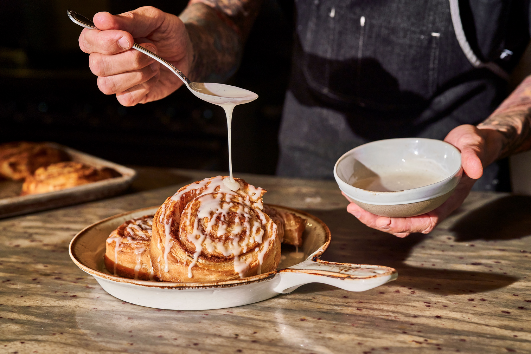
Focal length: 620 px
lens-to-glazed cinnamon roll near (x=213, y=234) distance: 512mm.
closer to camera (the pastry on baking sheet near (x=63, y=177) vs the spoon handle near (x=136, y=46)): The spoon handle.
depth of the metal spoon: 586mm.
